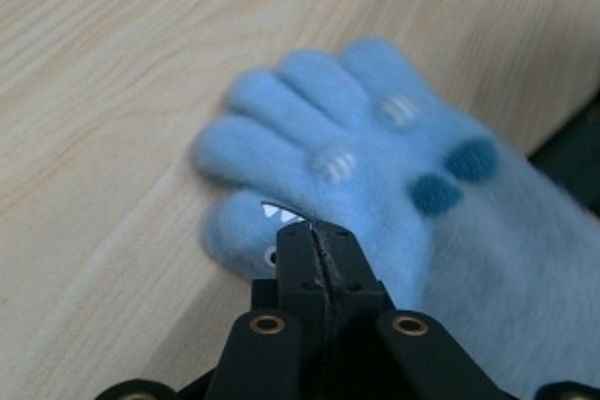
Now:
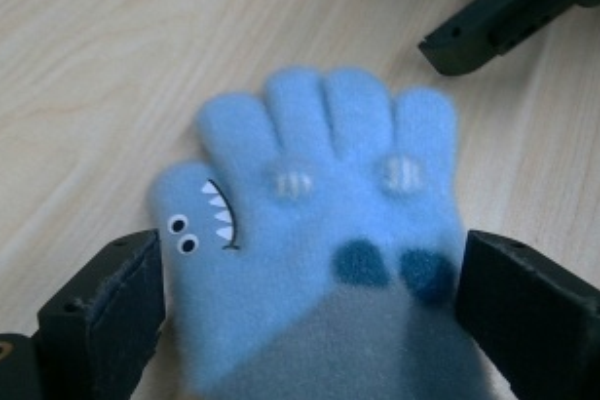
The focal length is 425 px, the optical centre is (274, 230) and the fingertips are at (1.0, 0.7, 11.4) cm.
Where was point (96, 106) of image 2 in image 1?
[187, 111]
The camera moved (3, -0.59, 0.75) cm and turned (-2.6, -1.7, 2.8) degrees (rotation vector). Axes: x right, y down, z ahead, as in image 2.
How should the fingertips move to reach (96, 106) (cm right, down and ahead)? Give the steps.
In image 1: (187, 111)
Lens distortion: small
Without the rotation = (187, 111) rotated by (2.6, 1.7, -2.8) degrees = (193, 95)
Disparity in x = 193 - 96 = 97 px
Pixels from centre = 193 - 274 = -81 px
Depth = (focal length · move right - pixels from centre · move ahead) / disparity = (425 · 3 - (-81) · 0.75) / 97 = (1275 - (-60.75)) / 97 = 1335.75 / 97 = 13.8 cm
Right of the camera = (x - centre x) · depth / focal length = (96 - 274) · 13.8 / 425 = -5.8 cm
Down from the camera = (y - centre y) · depth / focal length = (106 - 230) · 13.8 / 425 = -4.0 cm
Offset = (right, down, depth) - fingertips = (-5.8, -4.0, 13.8) - (1.0, 0.7, 11.4) = (-6.8, -4.7, 2.4) cm
Between the fingers? no
